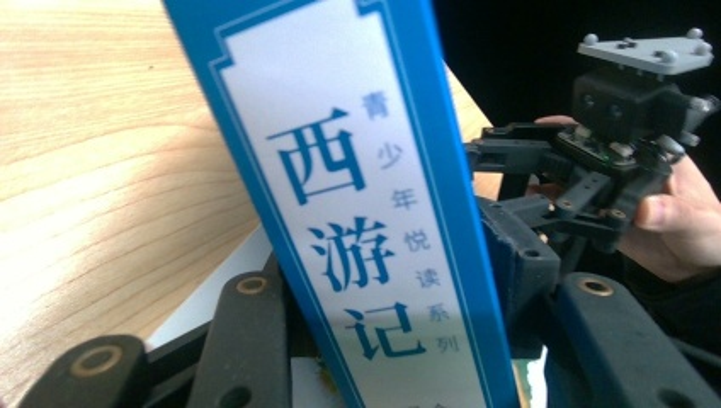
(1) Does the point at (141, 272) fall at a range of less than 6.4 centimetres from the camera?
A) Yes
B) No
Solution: B)
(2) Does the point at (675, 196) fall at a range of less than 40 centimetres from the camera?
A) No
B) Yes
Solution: B)
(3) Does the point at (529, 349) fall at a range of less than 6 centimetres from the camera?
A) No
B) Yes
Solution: A)
